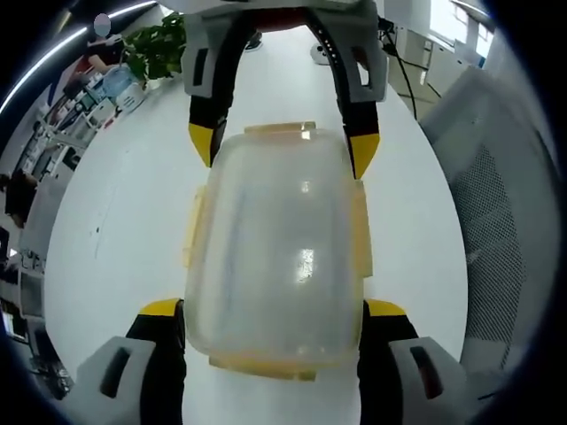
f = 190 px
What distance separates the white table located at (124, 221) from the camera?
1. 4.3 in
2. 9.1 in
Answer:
2
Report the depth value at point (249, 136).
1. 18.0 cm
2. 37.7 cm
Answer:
1
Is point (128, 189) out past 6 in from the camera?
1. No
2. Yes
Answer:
2
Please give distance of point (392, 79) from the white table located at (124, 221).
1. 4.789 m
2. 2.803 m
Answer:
2
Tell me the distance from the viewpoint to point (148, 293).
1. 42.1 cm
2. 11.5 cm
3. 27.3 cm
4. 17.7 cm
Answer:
4
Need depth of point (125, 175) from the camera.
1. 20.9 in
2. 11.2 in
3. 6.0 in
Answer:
2
